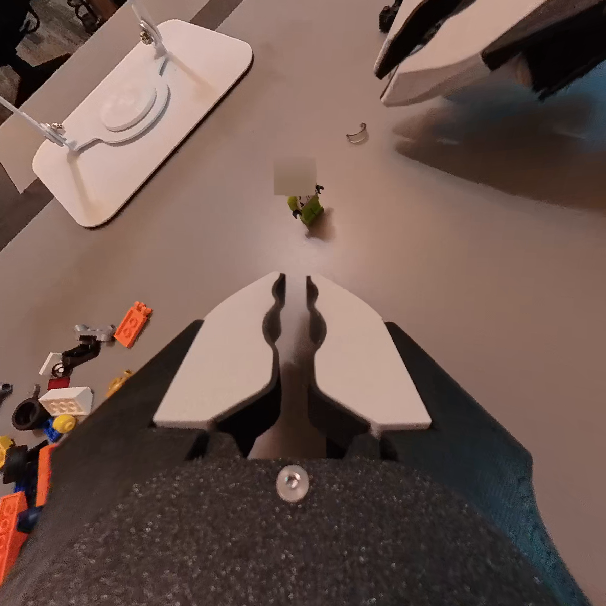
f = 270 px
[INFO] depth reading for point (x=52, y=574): 4 centimetres
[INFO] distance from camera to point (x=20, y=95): 150 centimetres
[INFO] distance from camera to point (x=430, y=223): 16 centimetres
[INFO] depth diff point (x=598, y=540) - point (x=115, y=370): -8 centimetres
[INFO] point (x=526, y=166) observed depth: 15 centimetres
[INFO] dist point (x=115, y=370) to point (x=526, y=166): 29 centimetres
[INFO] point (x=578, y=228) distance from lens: 14 centimetres
